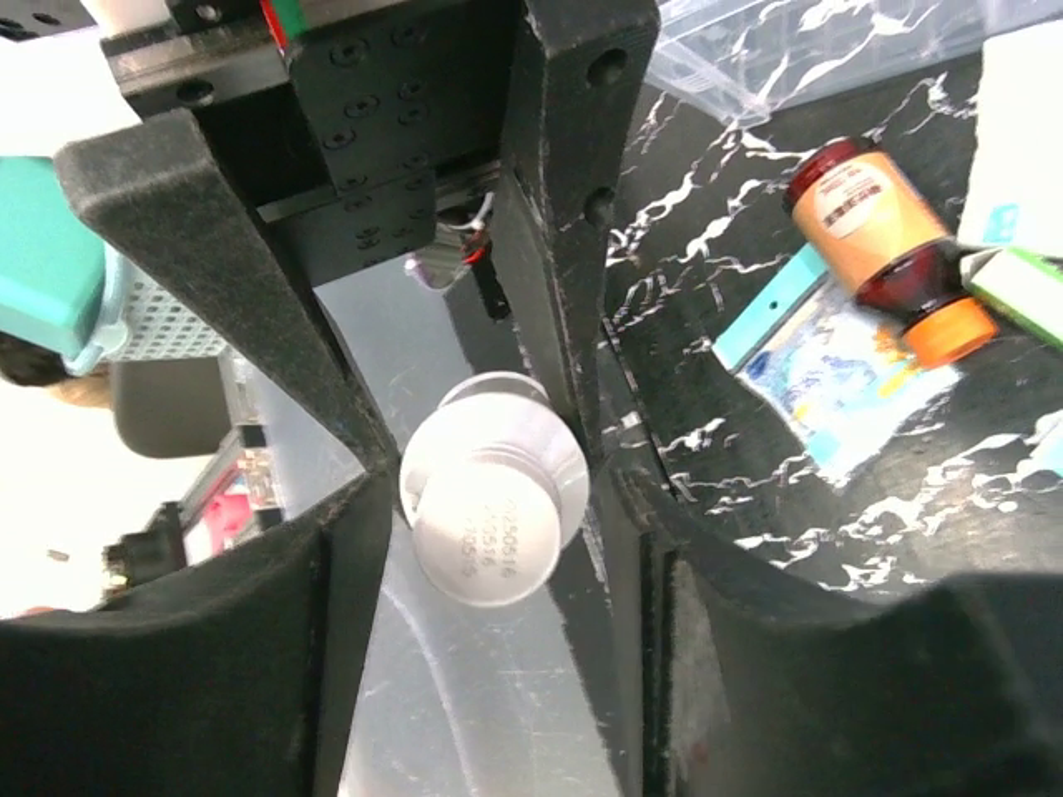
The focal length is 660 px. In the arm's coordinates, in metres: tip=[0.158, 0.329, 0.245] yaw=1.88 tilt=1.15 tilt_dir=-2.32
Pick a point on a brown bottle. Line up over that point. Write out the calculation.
Brown bottle: at (854, 206)
Going straight down, the gripper lands at: (843, 455)
Offset right in the picture ≈ 0.019 m
Offset up in the picture ≈ 0.102 m
Picture right, in the arm's axes = (cos(yaw), sin(yaw)) = (cos(1.88), sin(1.88)) = (-0.304, 0.953)
Picture up, in the arm's axes = (-sin(yaw), cos(yaw)) = (-0.953, -0.304)
Move = offset right · picture right + offset up · picture up = 0.019 · (-0.304, 0.953) + 0.102 · (-0.953, -0.304) = (-0.103, -0.013) m
New position = tip + move = (0.158, 0.329) + (-0.103, -0.013) = (0.055, 0.316) m
Length of the move = √((-0.103)² + (-0.013)²) = 0.104 m
Already lined up (within 0.02 m)? 0.104 ≥ 0.02, so no
